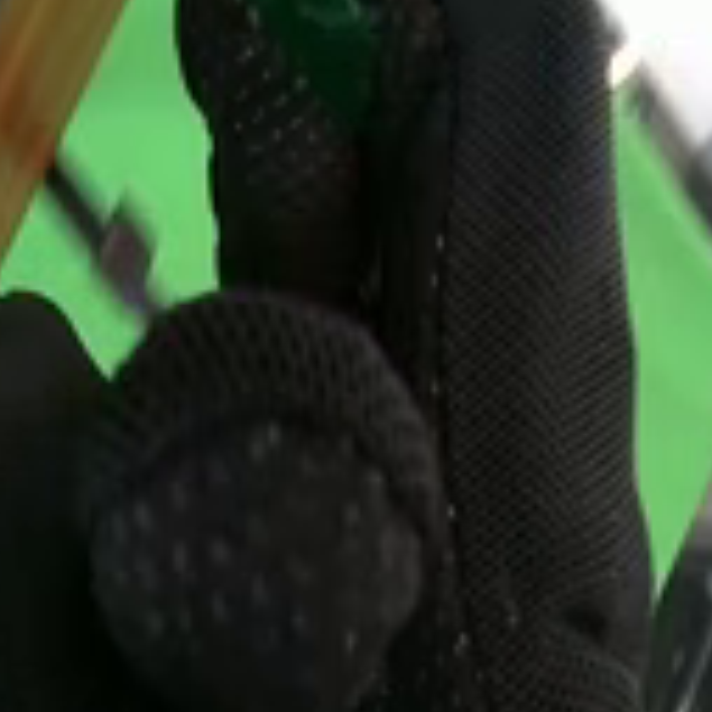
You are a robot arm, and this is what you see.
I'd like the distance from the camera to the point at (658,501).
1.48 m
Depth estimate for the point at (148,64), please.
1.28 m
How far apart, point to point, are the point at (675,58) and the point at (664,546)?
2.85 m
Is it the case that the point at (142,227) lies farther from the camera than the point at (664,546)?
nope
Please report the distance between the lens and the point at (675,58).
3.84 m
How much depth separates the point at (159,109) from the point at (630,81)?
2.79 m
